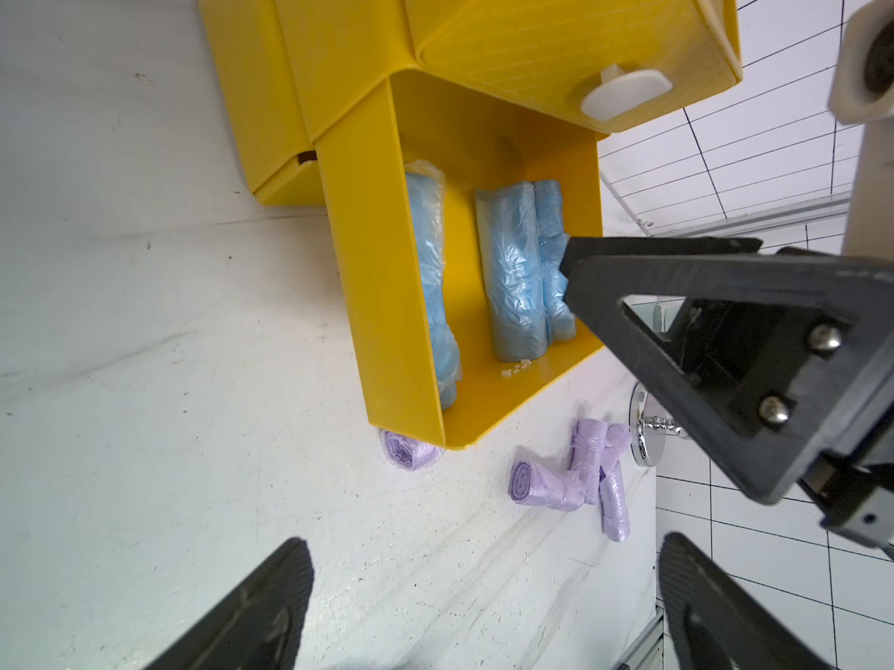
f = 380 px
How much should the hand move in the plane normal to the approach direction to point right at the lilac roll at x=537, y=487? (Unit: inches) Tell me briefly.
Go 2.5 inches to the right and 8.3 inches down.
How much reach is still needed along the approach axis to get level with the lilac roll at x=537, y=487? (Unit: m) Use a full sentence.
The forward offset of the lilac roll at x=537, y=487 from the gripper's fingertips along the gripper's pointing direction is 0.212 meters.
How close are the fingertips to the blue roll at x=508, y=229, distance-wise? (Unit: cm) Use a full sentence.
From the end effector fingertips to the blue roll at x=508, y=229 it is 18.7 centimeters.
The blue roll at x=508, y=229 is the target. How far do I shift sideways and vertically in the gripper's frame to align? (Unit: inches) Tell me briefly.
It's 0.9 inches to the right and 1.4 inches up.
